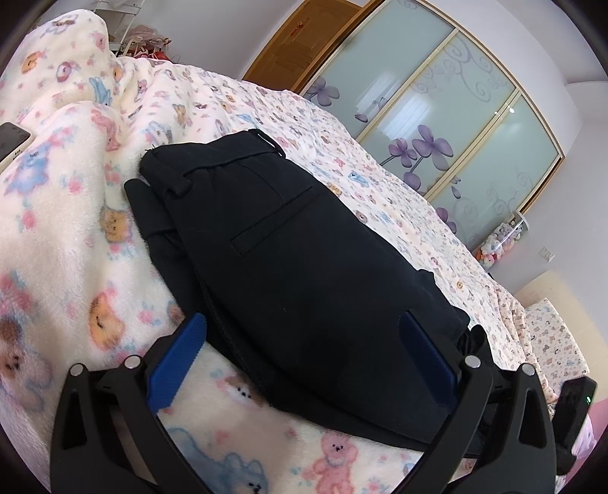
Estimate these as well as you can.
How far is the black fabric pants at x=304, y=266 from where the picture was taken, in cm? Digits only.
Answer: 15.2
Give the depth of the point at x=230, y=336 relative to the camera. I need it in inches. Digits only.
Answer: 4.1
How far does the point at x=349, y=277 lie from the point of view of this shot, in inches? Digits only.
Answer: 6.7
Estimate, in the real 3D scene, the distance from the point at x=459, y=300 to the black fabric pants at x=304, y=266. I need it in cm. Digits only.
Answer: 49.9
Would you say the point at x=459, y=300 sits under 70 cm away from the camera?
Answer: yes
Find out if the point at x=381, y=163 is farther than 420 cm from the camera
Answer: no
